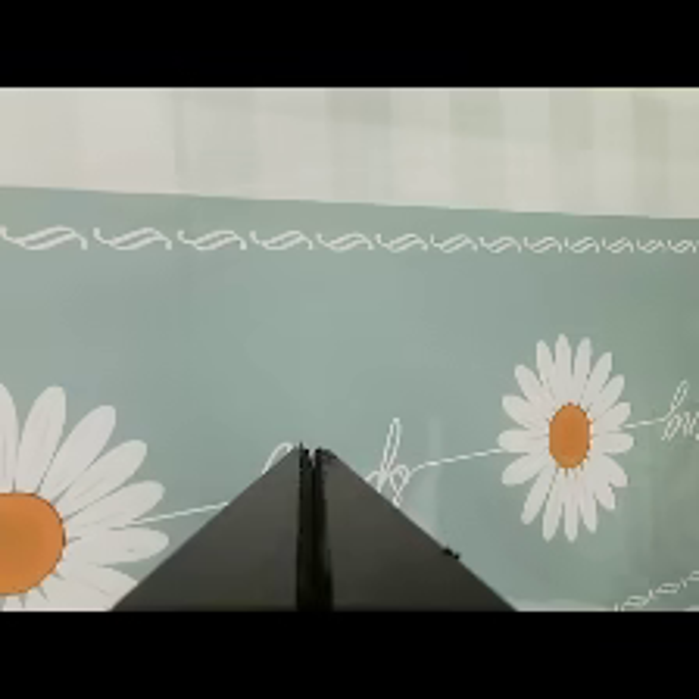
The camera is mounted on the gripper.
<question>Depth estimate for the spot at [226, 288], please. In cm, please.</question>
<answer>Close to 32.6 cm.</answer>
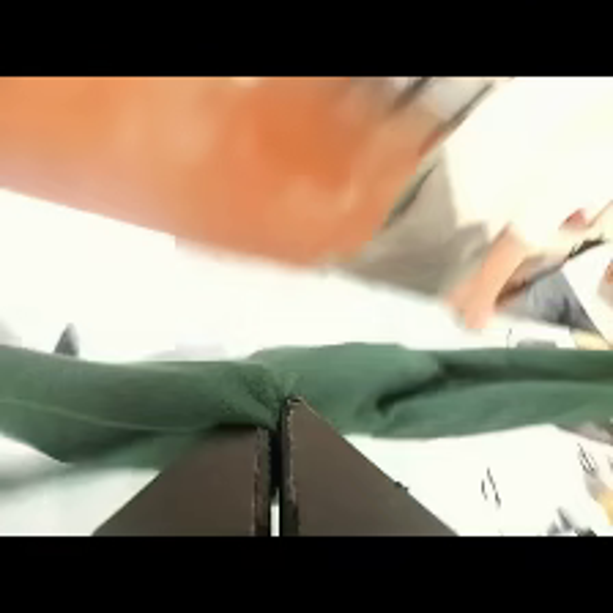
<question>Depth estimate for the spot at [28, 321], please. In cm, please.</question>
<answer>Close to 60.5 cm.</answer>
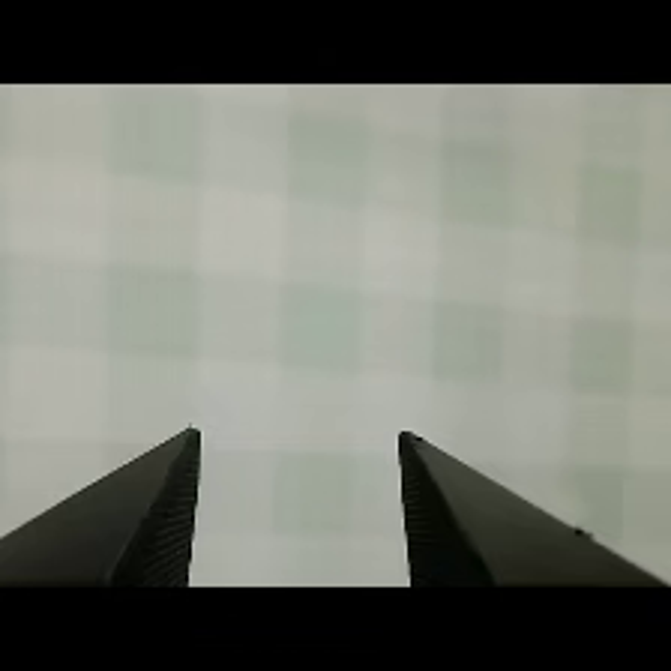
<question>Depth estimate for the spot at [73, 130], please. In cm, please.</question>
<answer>Close to 30.6 cm.</answer>
